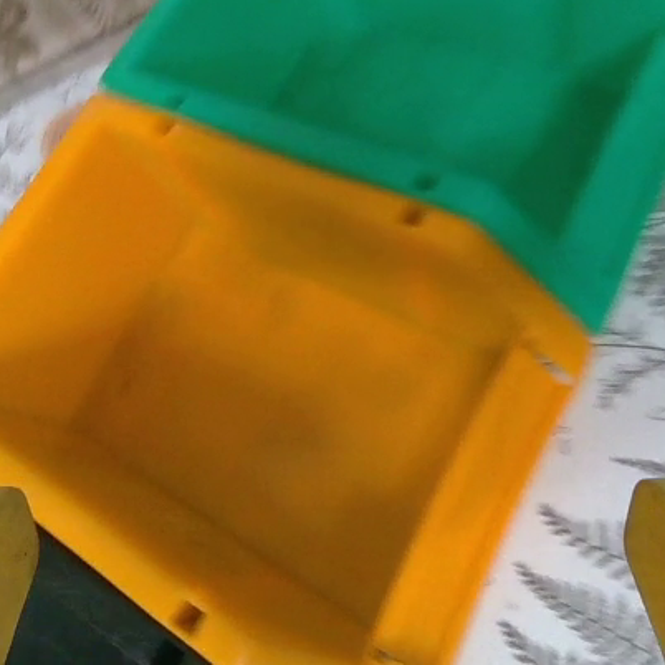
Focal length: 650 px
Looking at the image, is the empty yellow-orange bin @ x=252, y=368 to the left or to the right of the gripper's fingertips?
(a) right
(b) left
b
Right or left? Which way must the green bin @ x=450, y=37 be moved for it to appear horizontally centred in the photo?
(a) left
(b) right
a
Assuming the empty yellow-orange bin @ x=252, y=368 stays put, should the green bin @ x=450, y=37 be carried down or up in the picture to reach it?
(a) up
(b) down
b
